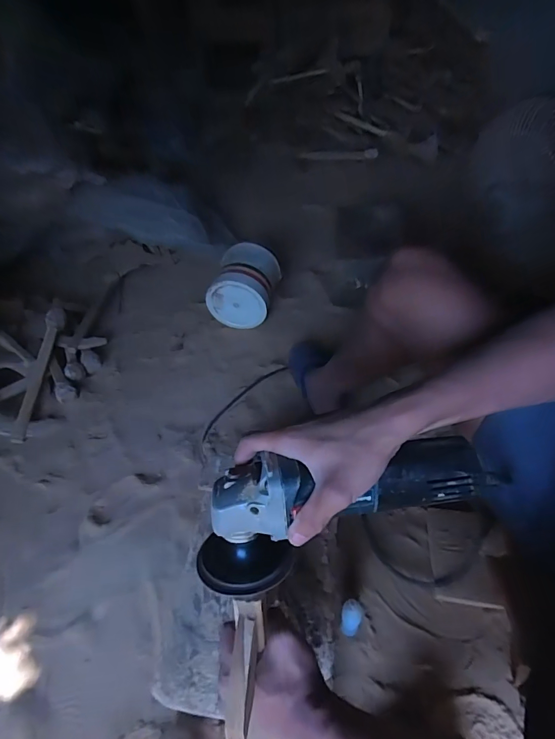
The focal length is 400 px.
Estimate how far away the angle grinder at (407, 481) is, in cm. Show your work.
Edge pixels: (196, 564), (467, 441)
Physical span ≈ 27.2 cm
Span in pixels = √((467 - 196)² + (564 - 441)²) = 298 px
Distance = focal length · physical span / span in pixels = 400 · 27.2 / 298 = 36.5 cm
